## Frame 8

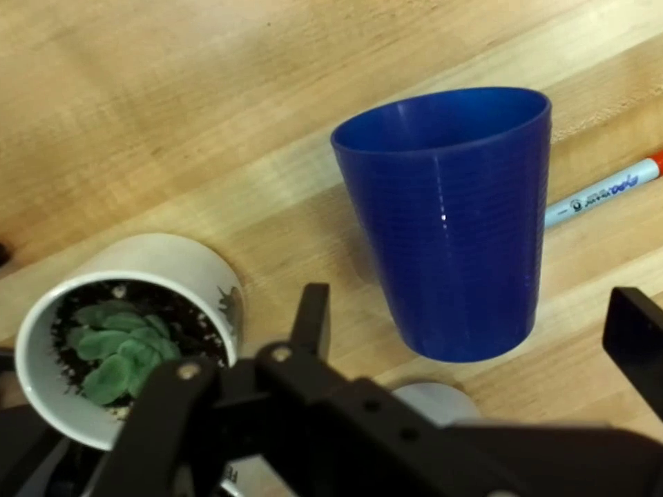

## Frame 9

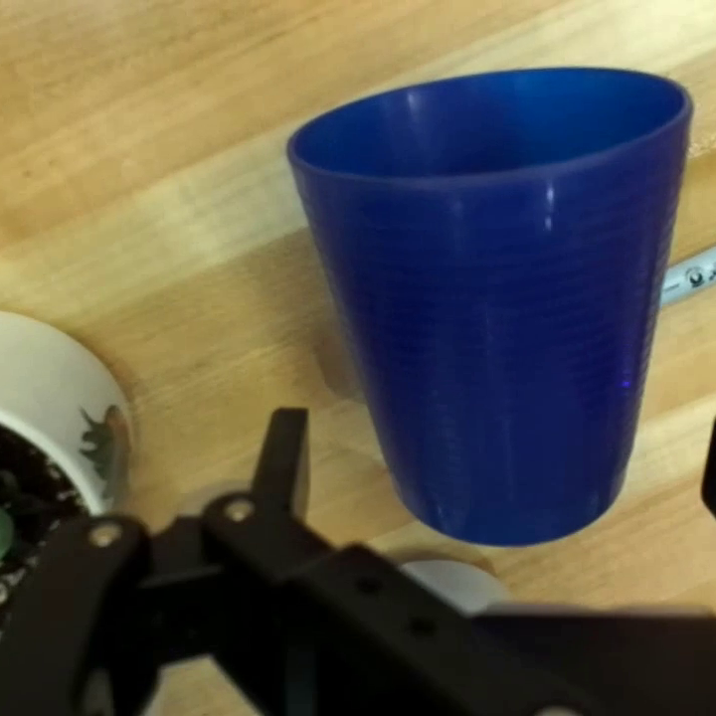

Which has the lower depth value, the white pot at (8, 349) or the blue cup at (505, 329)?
the blue cup

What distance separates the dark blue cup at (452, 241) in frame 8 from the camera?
17.3 centimeters

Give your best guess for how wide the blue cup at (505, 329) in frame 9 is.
6.7 centimeters

